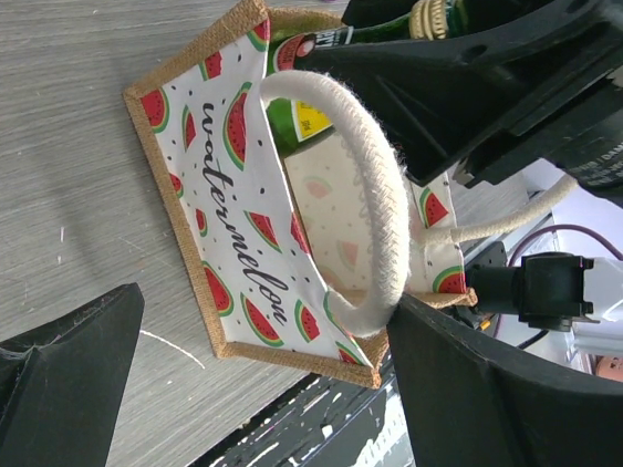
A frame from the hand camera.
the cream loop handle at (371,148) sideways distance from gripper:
Right: 3 centimeters
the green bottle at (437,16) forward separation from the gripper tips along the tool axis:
10 centimeters
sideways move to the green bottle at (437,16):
Right: 7 centimeters
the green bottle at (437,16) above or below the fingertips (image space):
Above
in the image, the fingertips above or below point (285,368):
Above
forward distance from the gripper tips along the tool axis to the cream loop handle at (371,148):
1 centimeter
